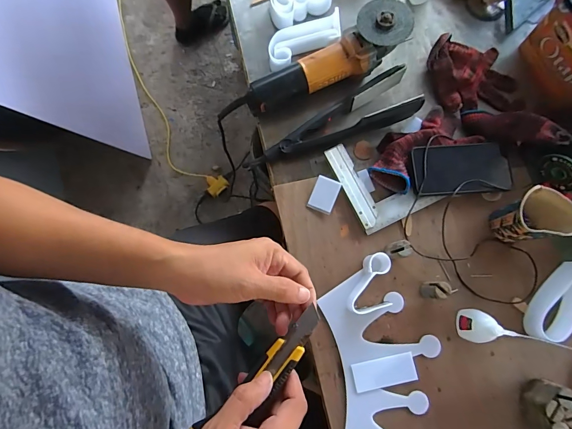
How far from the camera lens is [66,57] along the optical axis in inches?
43.39

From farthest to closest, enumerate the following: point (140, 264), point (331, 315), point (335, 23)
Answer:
point (335, 23) > point (331, 315) > point (140, 264)

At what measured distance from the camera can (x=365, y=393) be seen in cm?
49.1

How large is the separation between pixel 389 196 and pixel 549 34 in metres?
0.395

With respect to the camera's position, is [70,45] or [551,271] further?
[70,45]

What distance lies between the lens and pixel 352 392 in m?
0.490

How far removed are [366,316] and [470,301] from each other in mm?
164

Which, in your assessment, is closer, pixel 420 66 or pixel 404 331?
pixel 404 331

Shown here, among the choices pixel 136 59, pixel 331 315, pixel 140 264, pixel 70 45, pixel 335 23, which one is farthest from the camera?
pixel 136 59

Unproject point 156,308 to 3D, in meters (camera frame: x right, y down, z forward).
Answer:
(-0.168, 0.122, 0.444)

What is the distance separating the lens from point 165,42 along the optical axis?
56.20 inches

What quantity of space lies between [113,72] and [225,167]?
0.514 metres

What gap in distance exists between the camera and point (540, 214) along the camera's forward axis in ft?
1.618

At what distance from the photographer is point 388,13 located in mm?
529

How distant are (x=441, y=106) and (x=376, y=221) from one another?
251 millimetres

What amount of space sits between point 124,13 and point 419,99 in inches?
55.31

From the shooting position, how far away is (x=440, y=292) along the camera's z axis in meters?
0.479

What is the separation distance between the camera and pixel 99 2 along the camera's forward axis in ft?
4.182

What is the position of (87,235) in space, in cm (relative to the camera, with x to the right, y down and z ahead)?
(-18.2, 1.9, 31.4)

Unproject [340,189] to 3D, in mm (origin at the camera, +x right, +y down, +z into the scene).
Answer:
(87, -39, 543)

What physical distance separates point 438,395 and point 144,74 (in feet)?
4.803

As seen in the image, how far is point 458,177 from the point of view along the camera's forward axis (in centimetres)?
53.9

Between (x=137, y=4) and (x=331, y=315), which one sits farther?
(x=137, y=4)
